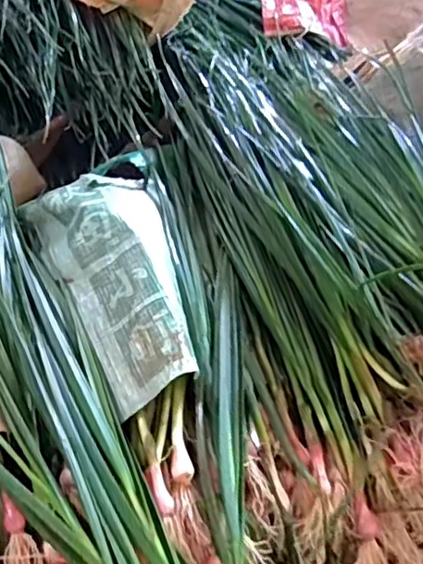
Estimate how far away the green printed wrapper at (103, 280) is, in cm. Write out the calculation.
Opposite edges: (73, 183), (174, 381)
Real span: about 18.9 cm
Apparent span = sqrt((174 - 73)^2 + (381 - 183)^2) = 222 px
Focal length: about 610 px
Depth = focal length * real span / apparent span = 610 * 18.9 / 222 = 51.9 cm
